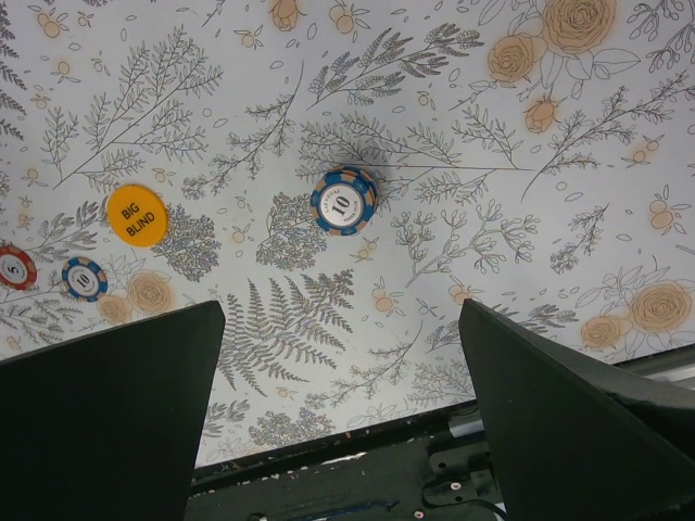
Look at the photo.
Operator: Less than 20 inches between the lens and the spot at (390, 55)?
Robot: Yes
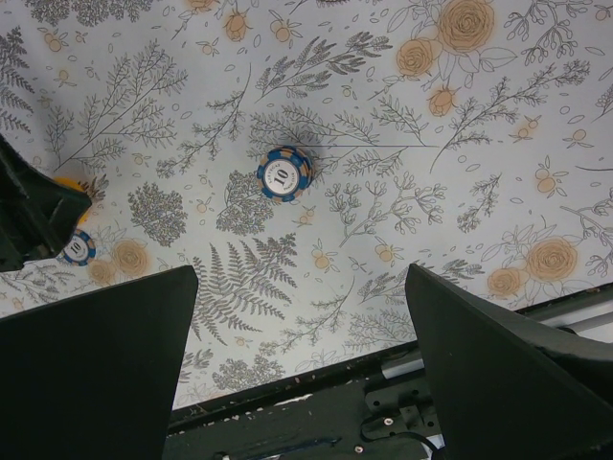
Operator: Less than 9 inches between the lens and the spot at (190, 263)?
Robot: No
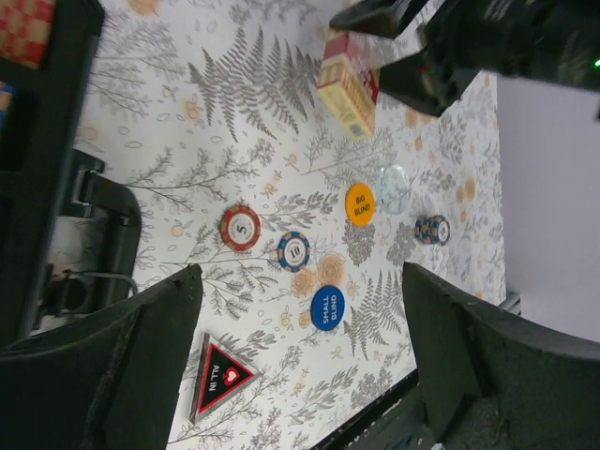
Operator: Less than 40 inches between the lens and the spot at (518, 122)?
Robot: Yes
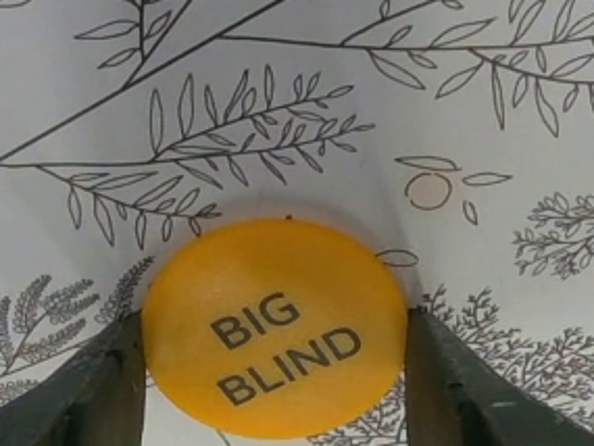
Operator: Less than 10 inches between the lens and the spot at (334, 63)?
Robot: Yes
